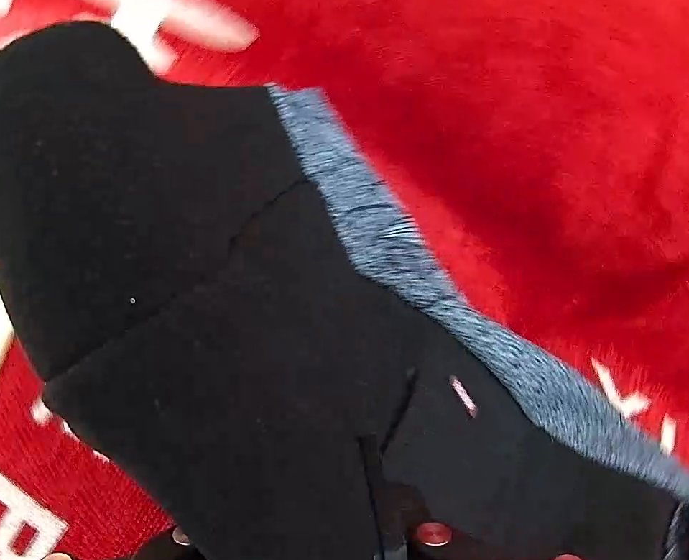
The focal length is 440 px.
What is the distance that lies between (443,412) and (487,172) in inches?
5.15

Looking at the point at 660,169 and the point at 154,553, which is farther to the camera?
the point at 660,169

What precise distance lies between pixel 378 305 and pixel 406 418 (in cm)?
4.7

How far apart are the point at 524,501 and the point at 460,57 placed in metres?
0.212

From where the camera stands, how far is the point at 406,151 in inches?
9.52

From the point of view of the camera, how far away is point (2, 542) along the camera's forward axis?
98 millimetres

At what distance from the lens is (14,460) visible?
116mm

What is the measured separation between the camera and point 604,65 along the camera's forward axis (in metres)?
0.162

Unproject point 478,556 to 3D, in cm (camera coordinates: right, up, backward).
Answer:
(2.4, -4.7, -6.3)

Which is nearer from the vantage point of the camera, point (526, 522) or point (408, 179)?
point (526, 522)

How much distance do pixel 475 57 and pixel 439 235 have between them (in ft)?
0.349

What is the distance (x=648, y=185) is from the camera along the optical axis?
7.20 inches

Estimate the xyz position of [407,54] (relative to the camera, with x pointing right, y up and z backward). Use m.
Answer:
(0.033, 0.116, -0.205)

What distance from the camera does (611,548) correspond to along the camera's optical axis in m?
0.161

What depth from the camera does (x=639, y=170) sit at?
18.1 cm

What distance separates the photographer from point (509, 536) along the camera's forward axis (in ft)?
0.522

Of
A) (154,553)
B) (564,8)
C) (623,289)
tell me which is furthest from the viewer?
(623,289)

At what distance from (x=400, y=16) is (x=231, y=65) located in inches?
4.37

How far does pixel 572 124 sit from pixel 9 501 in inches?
11.30

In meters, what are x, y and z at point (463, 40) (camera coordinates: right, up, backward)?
(0.058, 0.117, -0.188)

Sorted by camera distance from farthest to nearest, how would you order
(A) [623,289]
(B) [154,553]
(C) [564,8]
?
(A) [623,289] > (C) [564,8] > (B) [154,553]

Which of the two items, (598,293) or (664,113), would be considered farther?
(598,293)

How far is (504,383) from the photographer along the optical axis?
0.643 ft
